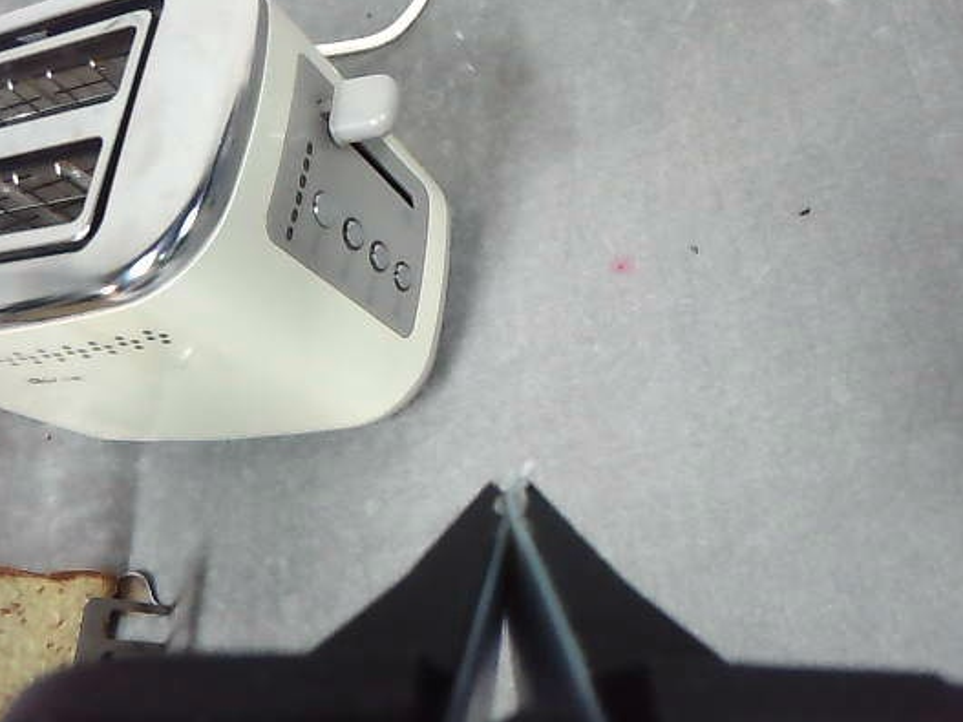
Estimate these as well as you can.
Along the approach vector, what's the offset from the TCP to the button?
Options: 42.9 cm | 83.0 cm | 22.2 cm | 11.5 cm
22.2 cm
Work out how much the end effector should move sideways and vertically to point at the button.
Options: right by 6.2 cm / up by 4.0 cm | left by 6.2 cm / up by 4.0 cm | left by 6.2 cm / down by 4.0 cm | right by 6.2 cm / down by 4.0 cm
left by 6.2 cm / up by 4.0 cm
